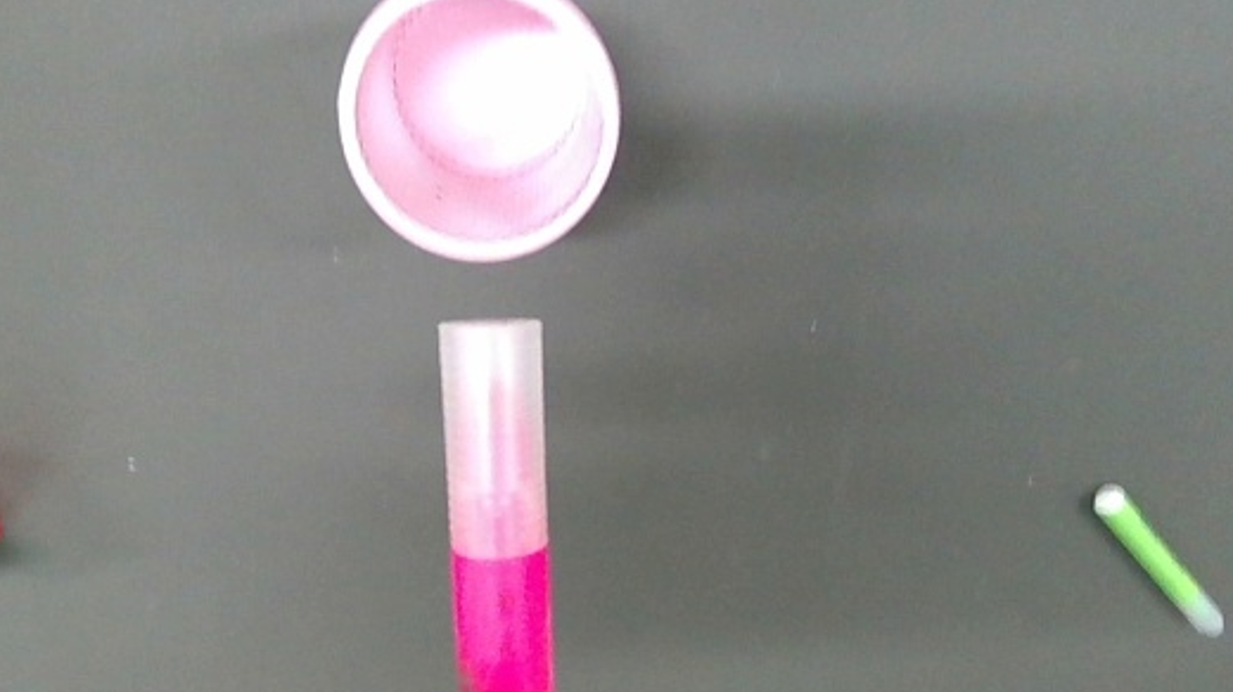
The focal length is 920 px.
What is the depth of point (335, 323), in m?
0.432
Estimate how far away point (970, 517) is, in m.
0.505
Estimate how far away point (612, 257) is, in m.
0.422
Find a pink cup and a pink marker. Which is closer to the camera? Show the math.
Pink cup: at (480, 98), depth ≈ 38.0 cm
Pink marker: at (492, 359), depth ≈ 13.9 cm
Comparison: 13.9 < 38.0
Closer: pink marker
